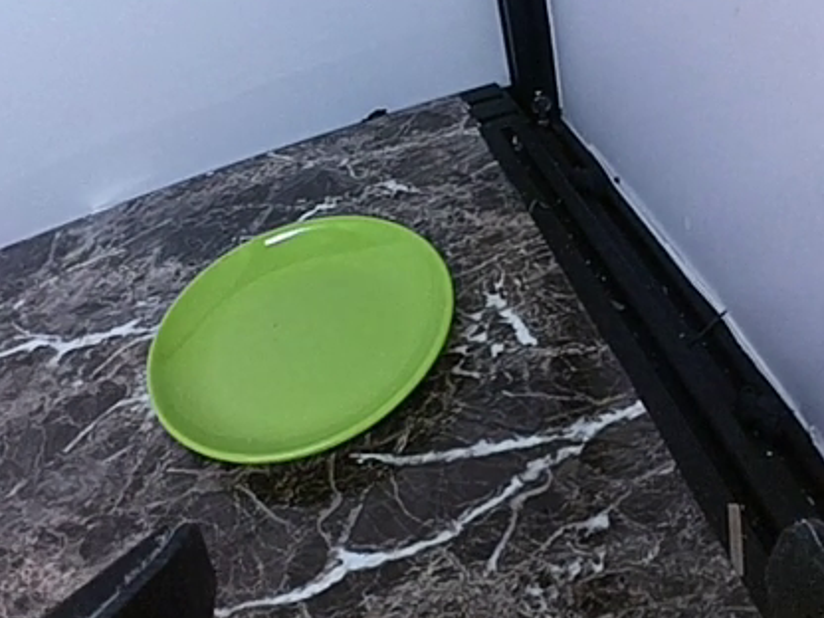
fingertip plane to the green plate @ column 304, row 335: 192mm
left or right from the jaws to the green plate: left
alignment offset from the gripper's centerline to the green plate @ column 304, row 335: left: 88mm / down: 92mm
